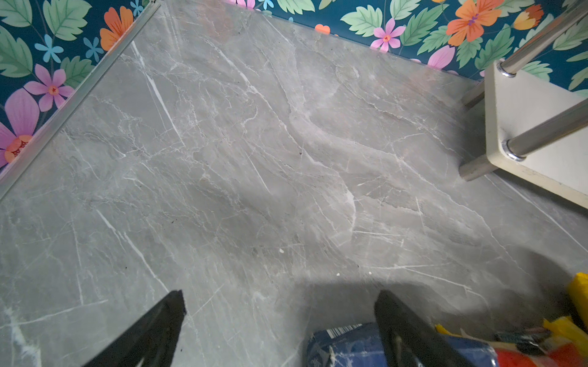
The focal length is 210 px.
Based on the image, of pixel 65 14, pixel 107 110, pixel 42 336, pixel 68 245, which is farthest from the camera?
pixel 65 14

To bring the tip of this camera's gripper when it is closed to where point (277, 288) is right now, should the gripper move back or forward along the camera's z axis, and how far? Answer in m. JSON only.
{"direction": "forward", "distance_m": 0.126}

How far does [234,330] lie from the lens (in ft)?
0.66

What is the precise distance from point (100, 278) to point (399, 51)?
0.60 m

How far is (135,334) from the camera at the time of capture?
0.07 meters

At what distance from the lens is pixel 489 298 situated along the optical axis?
0.25 meters

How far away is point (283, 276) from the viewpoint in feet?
0.74

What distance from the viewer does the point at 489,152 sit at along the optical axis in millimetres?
269

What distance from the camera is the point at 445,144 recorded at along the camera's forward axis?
33.9 cm

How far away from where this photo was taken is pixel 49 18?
0.28 metres

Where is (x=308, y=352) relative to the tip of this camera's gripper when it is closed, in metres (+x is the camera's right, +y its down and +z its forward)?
(0.023, 0.099, 0.099)

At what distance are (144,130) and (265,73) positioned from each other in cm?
19.9

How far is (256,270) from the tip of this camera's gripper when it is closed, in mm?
138

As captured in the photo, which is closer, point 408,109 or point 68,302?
point 68,302

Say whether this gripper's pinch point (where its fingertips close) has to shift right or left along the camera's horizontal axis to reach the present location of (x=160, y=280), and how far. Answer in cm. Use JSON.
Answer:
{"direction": "left", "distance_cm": 12.5}

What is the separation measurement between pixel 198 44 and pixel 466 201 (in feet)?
1.58

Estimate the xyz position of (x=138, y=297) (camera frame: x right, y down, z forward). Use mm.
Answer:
(-142, 104, 200)

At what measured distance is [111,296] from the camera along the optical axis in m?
0.20

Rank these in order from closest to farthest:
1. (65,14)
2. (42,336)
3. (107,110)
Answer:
(42,336)
(107,110)
(65,14)

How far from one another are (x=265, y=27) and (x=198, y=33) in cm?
12.1

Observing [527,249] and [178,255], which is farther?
[527,249]

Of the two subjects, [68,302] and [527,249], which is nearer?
[68,302]

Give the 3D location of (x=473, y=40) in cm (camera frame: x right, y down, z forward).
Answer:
(36.1, -25.7, 39.1)

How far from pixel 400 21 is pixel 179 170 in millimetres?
468

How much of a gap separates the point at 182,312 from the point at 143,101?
29.3 cm

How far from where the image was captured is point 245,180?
26.3 centimetres

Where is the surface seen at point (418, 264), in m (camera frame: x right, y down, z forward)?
(0.166, 0.093, 0.254)
